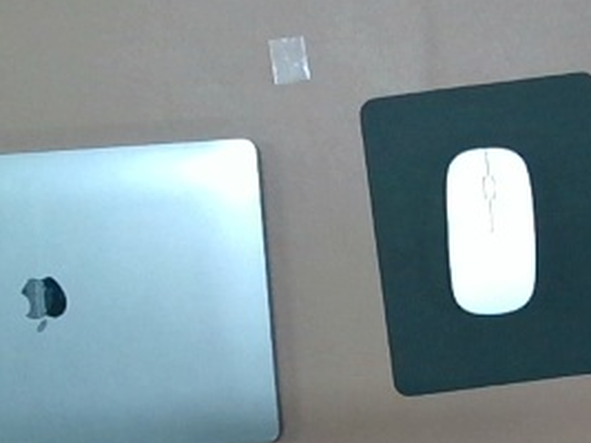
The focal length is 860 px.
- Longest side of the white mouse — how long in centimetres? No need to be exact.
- Roughly 11 cm.
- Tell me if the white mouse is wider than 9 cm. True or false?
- False.
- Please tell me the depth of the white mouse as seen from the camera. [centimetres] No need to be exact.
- Roughly 59 cm.
